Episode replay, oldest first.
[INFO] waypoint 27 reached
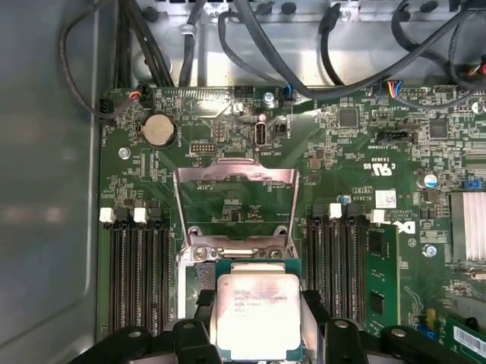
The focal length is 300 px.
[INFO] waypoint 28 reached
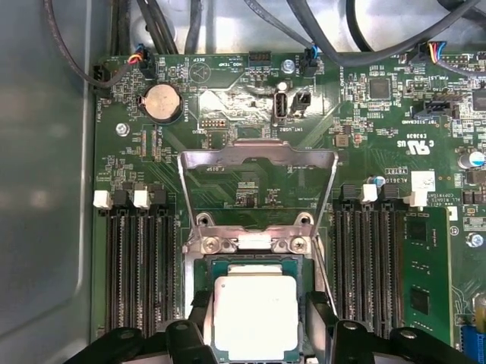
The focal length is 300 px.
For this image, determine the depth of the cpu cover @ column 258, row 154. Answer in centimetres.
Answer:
11.0 centimetres or so.
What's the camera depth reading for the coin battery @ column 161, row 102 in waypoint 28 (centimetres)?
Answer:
The depth is 16.6 centimetres.
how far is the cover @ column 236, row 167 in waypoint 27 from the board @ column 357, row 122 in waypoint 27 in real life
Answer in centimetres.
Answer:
Somewhere around 8.4 centimetres.
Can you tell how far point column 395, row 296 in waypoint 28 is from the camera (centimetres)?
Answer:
Looks like 15.8 centimetres.
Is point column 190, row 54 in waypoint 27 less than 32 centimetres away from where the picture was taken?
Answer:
Yes
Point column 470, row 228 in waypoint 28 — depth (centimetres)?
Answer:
Around 16.4 centimetres.
